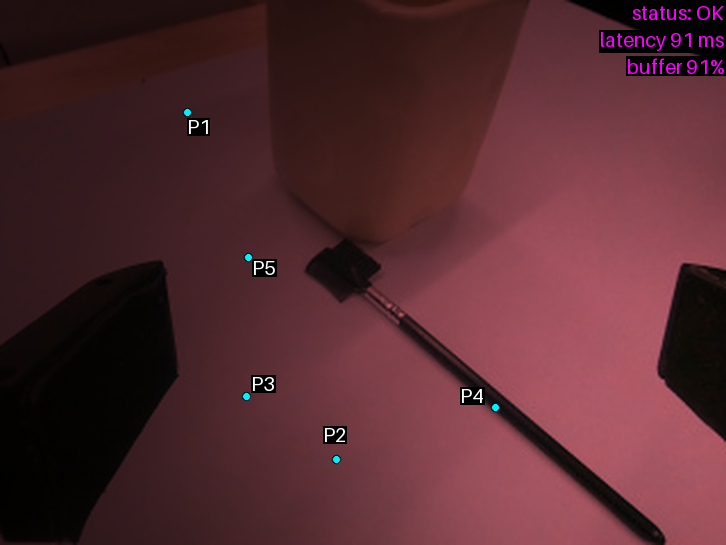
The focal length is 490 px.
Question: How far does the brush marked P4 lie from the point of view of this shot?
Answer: About 18.7 cm

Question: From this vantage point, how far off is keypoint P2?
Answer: About 17.0 cm

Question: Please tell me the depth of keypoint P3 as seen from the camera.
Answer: About 18.1 cm

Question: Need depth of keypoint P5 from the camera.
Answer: About 22.4 cm

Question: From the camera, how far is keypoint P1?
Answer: About 29.2 cm

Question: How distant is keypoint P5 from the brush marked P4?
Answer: About 12.4 cm

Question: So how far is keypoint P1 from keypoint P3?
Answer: About 18.9 cm

